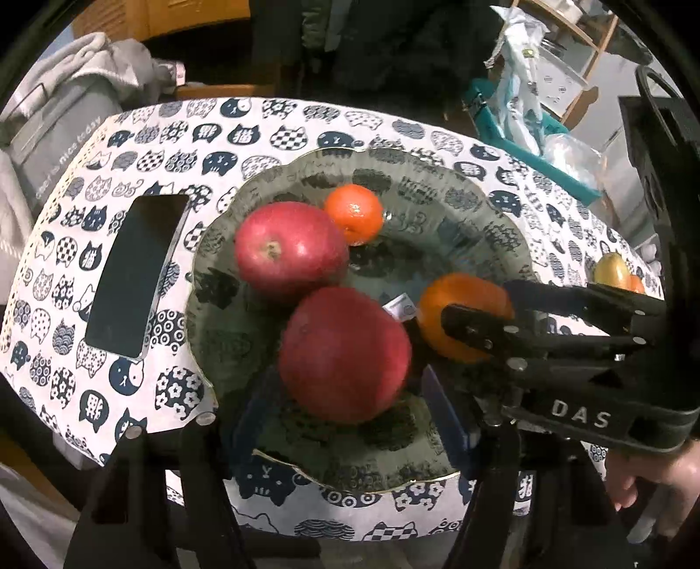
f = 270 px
distance from camera to the spot at pixel [456, 123] (centimeters)? Reply in plain English. -> That's 47.2cm.
distance from camera to the spot at pixel [526, 229] (centimeters)? Reply in plain English. -> That's 23.0cm.
distance from camera to the spot at pixel [203, 170] (centimeters)? Reply in plain English. -> That's 23.0cm.
distance from camera to the spot at pixel [346, 452] (centimeters)? Reply in plain English. -> That's 15.2cm.
